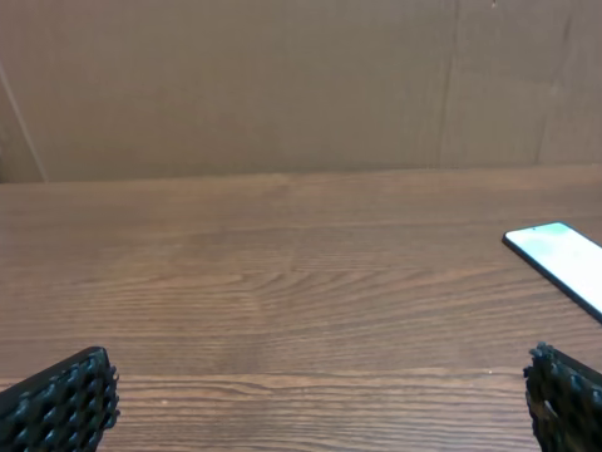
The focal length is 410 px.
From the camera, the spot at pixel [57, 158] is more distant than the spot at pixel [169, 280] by 263 mm.
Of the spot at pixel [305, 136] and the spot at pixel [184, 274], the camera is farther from the spot at pixel [305, 136].
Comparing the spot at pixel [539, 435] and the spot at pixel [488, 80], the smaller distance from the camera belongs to the spot at pixel [539, 435].
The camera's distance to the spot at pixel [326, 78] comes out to 566 mm.
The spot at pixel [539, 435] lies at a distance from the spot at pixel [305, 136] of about 558 mm.
